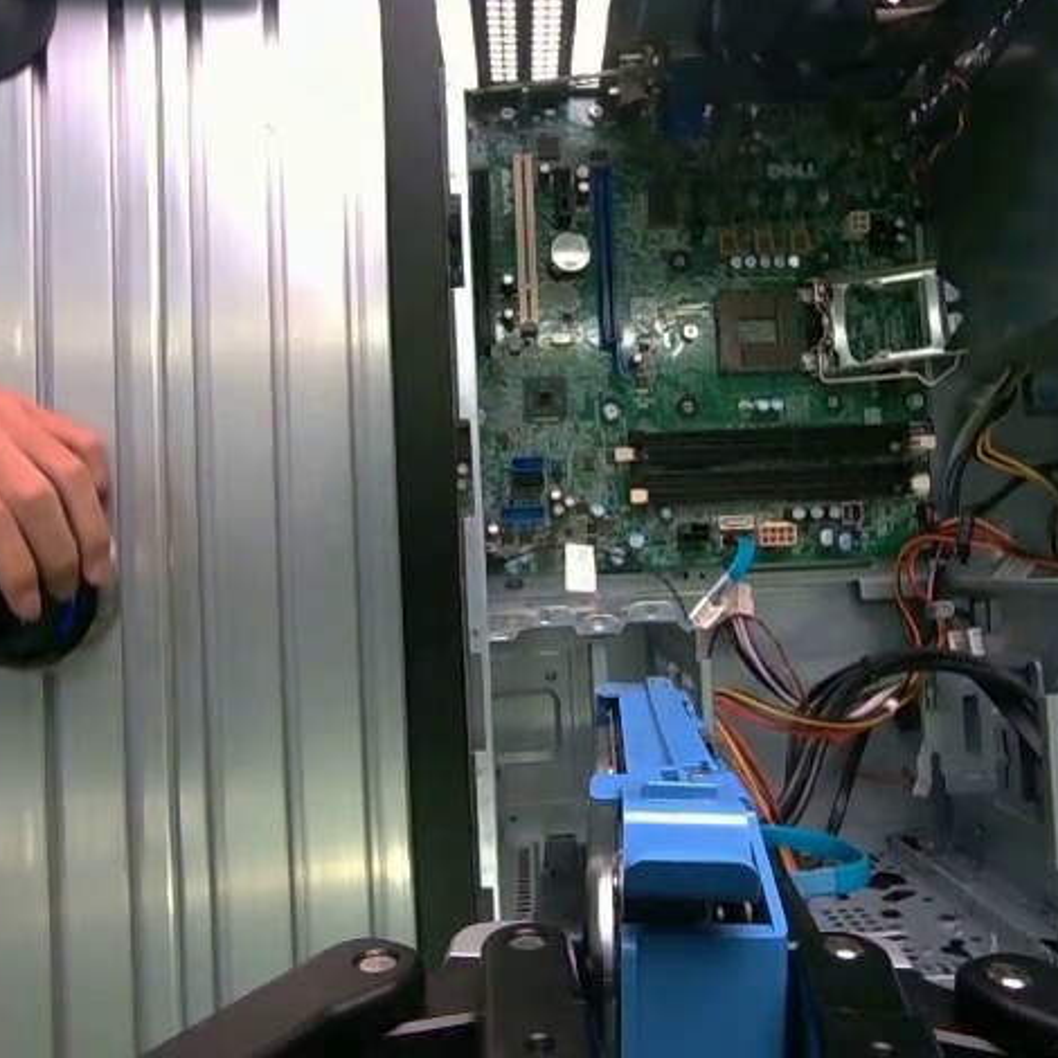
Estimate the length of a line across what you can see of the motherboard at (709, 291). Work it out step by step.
Actual span ≈ 23.2 cm
Edge pixels: (704, 114), (717, 564)
Apparent span = √((717 - 704)² + (564 - 114)²) = 450 px
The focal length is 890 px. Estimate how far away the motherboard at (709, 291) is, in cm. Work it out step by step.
Depth = focal length · actual span / apparent span = 890 · 23.2 / 450 = 45.9 cm
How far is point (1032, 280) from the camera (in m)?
0.37
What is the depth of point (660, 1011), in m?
0.11
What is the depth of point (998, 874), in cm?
41.0
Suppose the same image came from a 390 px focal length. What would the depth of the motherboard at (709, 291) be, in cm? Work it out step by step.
Depth = focal length · actual span / apparent span = 390 · 23.2 / 450 = 20.1 cm
